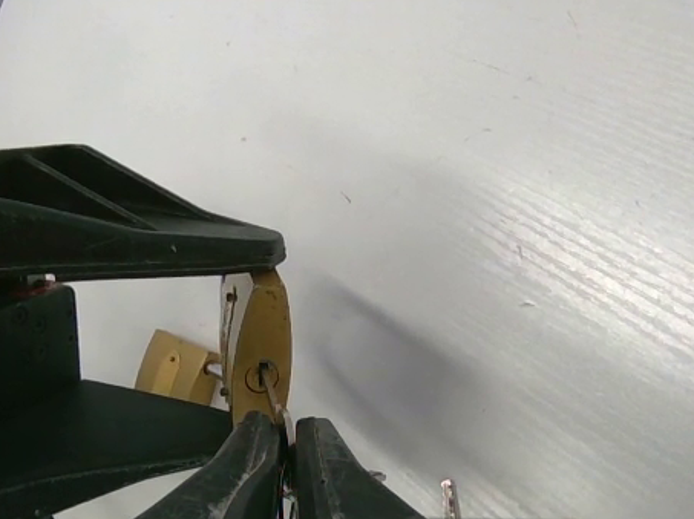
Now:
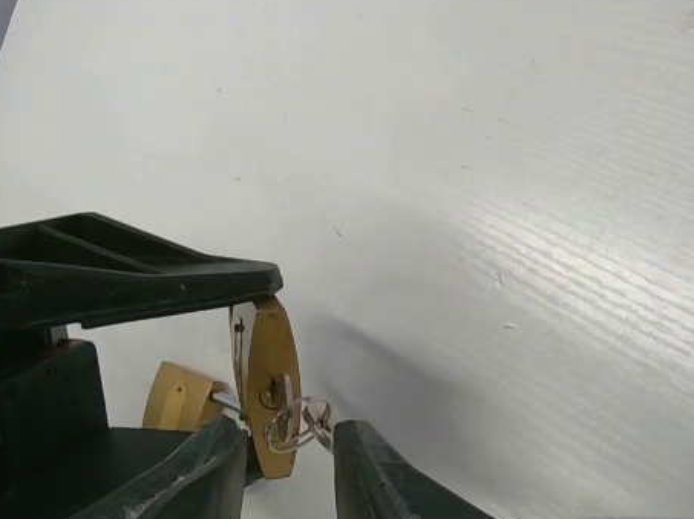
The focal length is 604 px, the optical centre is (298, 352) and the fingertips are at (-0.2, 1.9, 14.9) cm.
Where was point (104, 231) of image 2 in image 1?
[94, 170]
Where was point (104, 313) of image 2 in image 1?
[83, 266]
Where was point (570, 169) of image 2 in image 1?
[604, 133]
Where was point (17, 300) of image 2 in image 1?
out of view
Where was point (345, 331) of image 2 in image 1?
[349, 299]
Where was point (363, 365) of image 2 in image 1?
[366, 338]
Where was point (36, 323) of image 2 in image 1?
[3, 270]
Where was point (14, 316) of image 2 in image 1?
out of view
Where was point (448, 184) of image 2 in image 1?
[468, 148]
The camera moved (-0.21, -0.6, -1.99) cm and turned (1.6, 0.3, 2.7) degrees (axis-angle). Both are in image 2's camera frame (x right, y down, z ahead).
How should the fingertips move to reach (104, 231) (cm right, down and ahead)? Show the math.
Match in image 1: (94, 170)
Lens distortion: small
Corrected for the turn = (94, 170) rotated by (-1.6, -0.3, -2.7) degrees = (84, 198)
Parallax in y = 198 - 231 = -33 px
Pixels from centre = 198 - 352 = -154 px
Depth = (focal length * move down - pixels from centre * move ahead) / parallax = (604 * (-0.6) - (-154) * (-1.99)) / (-33) = (-362.4 - 306.46) / (-33) = -668.86 / (-33) = 20.3 cm
Right of the camera = (x - centre x) * depth / focal length = (104 - 298) * 20.3 / 604 = -6.5 cm
Down from the camera = (y - centre y) * depth / focal length = (231 - 352) * 20.3 / 604 = -4.1 cm
Offset = (right, down, depth) - fingertips = (-6.5, -4.1, 20.3) - (-0.2, 1.9, 14.9) = (-6.3, -6.0, 5.4) cm
Between the fingers? no
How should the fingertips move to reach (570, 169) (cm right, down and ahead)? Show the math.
Match in image 1: (604, 133)
Lens distortion: small
Corrected for the turn = (604, 133) rotated by (-1.6, -0.3, -2.7) degrees = (587, 139)
Parallax in y = 139 - 169 = -30 px
Pixels from centre = 139 - 352 = -213 px
Depth = (focal length * move down - pixels from centre * move ahead) / parallax = (604 * (-0.6) - (-213) * (-1.99)) / (-30) = (-362.4 - 423.87) / (-30) = -786.27 / (-30) = 26.2 cm
Right of the camera ≈ 12.0 cm
Down from the camera ≈ -8.0 cm
Offset = (right, down, depth) - fingertips = (12.0, -8.0, 26.2) - (-0.2, 1.9, 14.9) = (12.2, -9.9, 11.3) cm
Between the fingers? no
